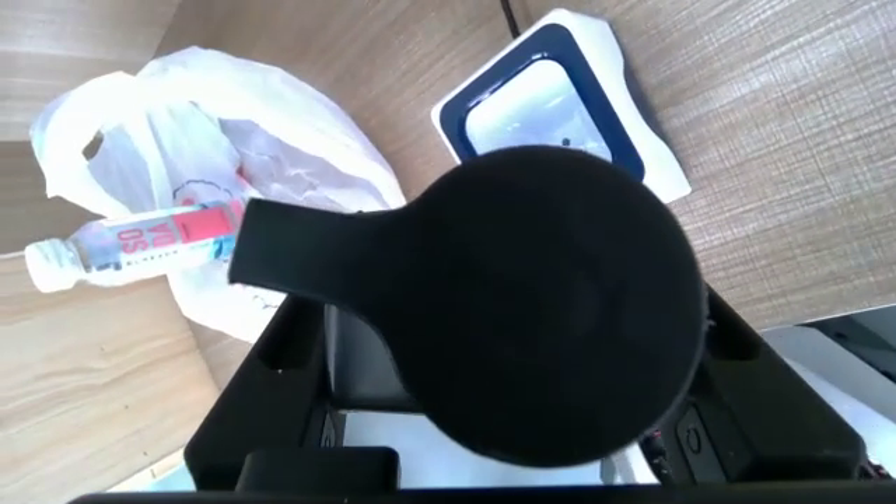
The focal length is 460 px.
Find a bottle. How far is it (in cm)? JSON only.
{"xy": [122, 251], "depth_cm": 38.2}
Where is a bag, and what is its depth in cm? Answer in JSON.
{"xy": [231, 158], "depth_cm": 49.9}
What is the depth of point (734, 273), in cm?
26.7
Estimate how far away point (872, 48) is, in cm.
21.3
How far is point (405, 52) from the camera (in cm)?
36.5
